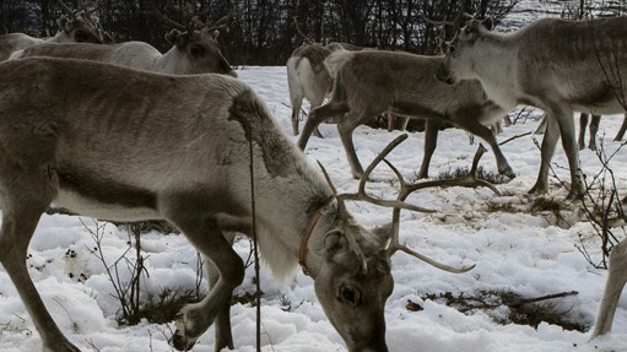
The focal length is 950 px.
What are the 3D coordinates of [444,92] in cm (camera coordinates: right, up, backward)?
(155, 98, -1111)

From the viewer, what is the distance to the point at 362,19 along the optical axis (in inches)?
954

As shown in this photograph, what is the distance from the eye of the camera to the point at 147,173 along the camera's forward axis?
4.90m

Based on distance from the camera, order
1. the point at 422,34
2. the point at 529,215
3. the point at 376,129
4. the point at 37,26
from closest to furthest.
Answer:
the point at 529,215 < the point at 376,129 < the point at 422,34 < the point at 37,26

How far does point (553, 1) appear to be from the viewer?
95.3 feet

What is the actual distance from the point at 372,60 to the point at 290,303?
5936mm

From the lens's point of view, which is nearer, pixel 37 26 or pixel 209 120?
pixel 209 120

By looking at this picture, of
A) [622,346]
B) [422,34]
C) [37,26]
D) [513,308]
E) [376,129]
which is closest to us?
[622,346]

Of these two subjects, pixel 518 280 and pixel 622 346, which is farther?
pixel 518 280

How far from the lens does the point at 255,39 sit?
95.5 feet

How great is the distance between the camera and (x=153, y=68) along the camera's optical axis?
34.1 ft

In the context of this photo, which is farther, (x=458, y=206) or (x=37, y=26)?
(x=37, y=26)

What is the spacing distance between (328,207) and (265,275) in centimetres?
166

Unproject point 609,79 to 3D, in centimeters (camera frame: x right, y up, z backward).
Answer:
(287, 94, -911)

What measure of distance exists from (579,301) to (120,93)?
3.06 meters

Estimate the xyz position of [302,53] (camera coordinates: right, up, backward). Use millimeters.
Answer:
(-139, 1625, -12699)

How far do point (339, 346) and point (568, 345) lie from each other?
47.5 inches

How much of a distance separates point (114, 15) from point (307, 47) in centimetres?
1803

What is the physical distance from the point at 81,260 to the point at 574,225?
13.2ft

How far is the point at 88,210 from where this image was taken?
511 centimetres

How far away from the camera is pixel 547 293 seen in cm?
598

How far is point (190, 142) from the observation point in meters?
4.88

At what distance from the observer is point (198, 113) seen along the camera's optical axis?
497 centimetres
